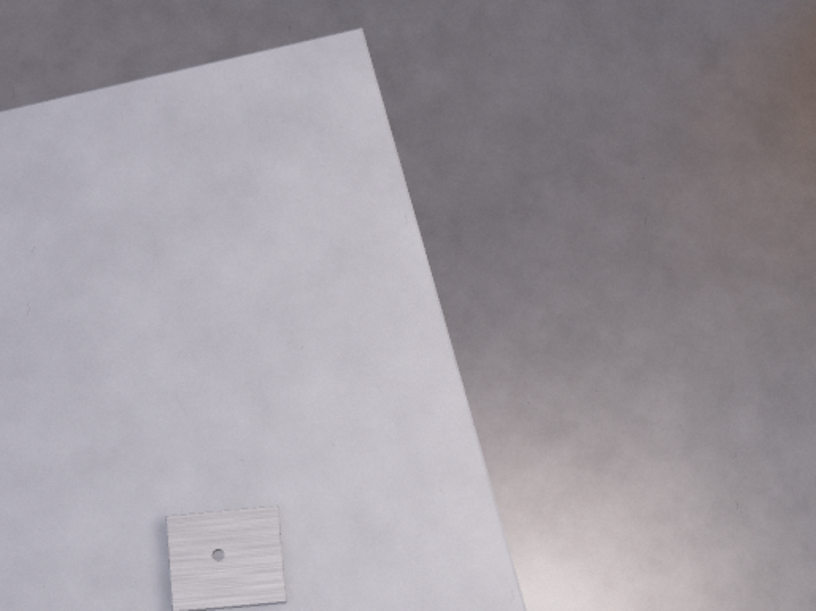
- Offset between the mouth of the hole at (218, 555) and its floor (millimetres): 7 millimetres
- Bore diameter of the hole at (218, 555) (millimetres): 8 millimetres
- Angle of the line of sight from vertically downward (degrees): 18 degrees
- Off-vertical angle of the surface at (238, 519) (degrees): 90 degrees
